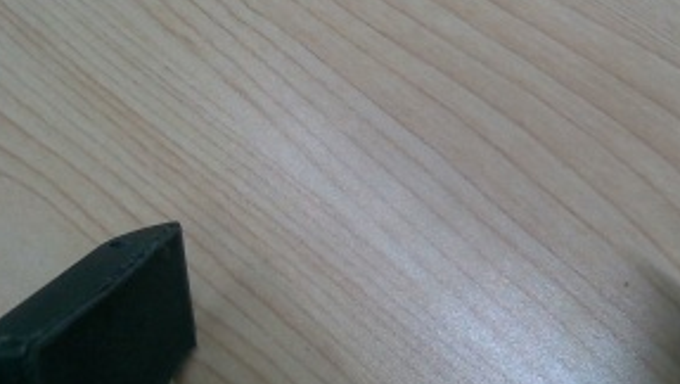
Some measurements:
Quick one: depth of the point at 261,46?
~13.2 cm.
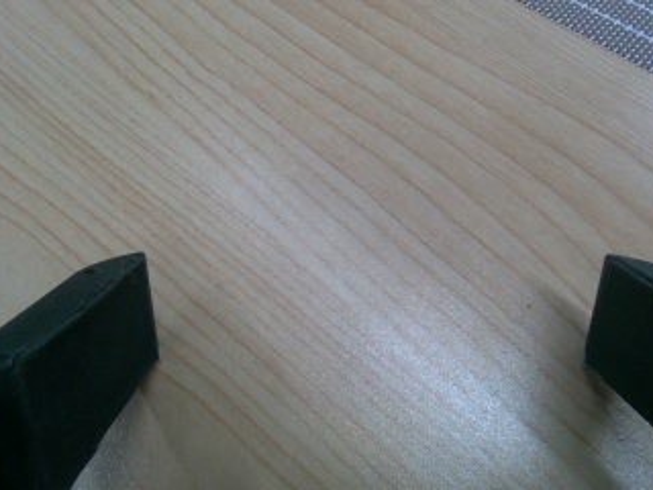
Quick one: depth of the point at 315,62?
~13.4 cm.
